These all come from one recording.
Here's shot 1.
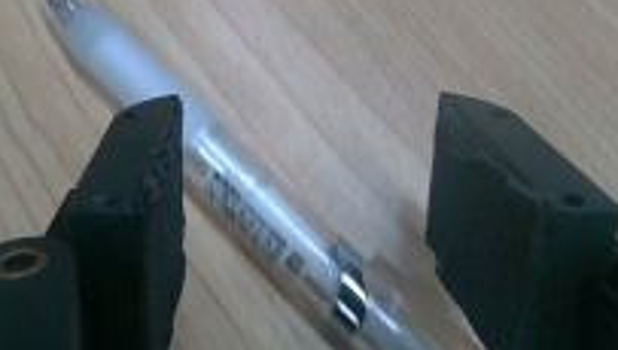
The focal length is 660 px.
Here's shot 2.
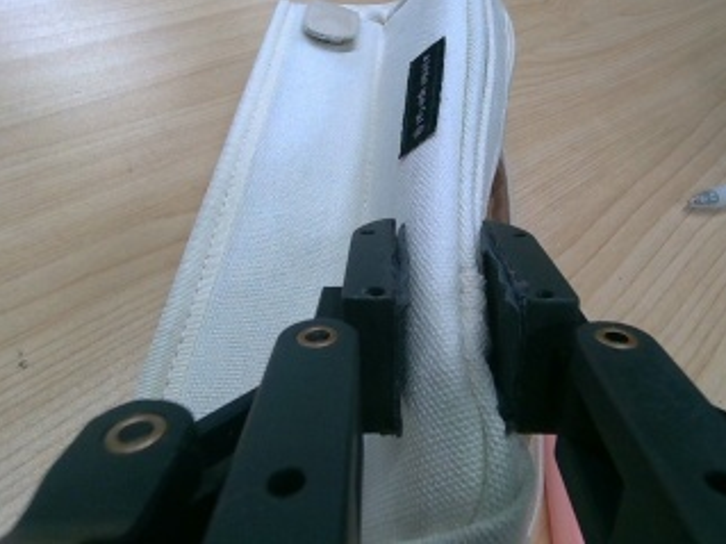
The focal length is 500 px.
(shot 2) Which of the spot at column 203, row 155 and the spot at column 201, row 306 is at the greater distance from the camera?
the spot at column 203, row 155
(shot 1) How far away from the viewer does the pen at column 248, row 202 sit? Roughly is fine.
5 inches
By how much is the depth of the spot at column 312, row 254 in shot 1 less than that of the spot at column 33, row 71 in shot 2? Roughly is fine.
4 inches
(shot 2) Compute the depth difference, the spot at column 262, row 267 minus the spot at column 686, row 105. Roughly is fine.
-5 inches
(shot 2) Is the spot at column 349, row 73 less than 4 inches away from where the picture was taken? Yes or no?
no
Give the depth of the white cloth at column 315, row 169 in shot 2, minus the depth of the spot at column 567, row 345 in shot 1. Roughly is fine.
5 inches
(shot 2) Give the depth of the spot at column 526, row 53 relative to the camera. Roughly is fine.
11 inches
